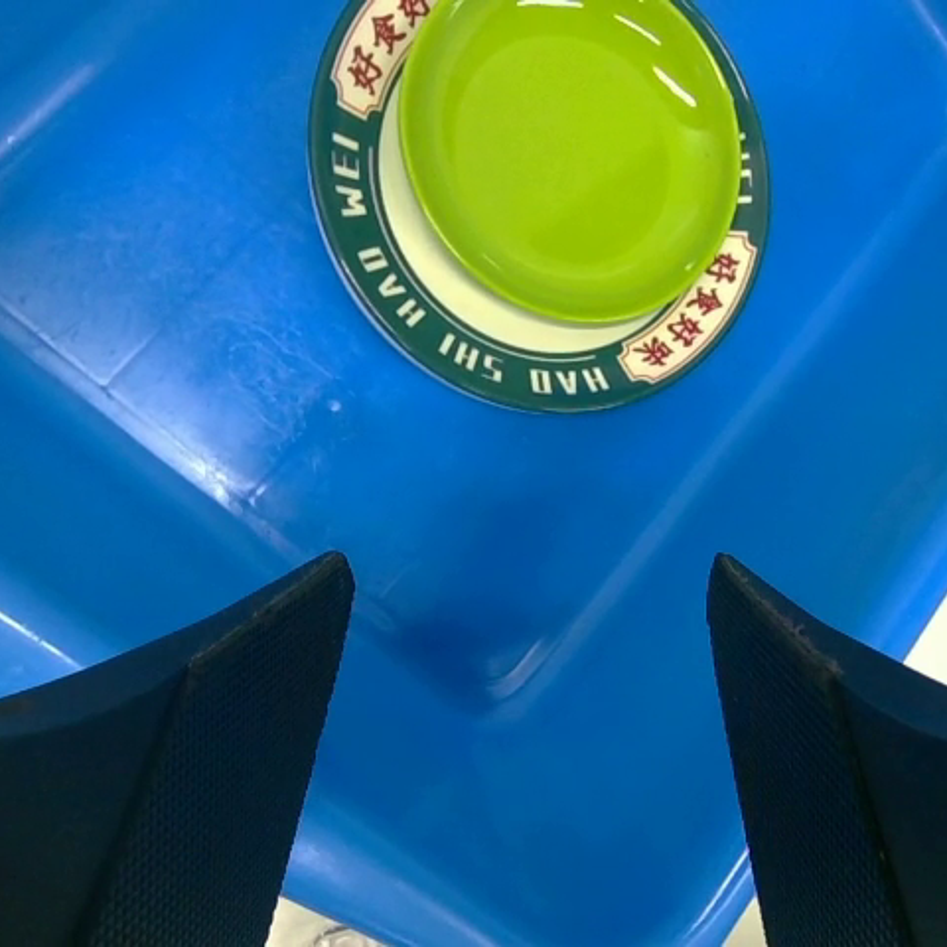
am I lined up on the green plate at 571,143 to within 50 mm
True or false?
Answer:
True
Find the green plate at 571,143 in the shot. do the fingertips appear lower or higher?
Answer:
Lower
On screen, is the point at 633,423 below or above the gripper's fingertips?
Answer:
Above
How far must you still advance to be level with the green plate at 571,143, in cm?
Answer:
Roughly 23.2 cm
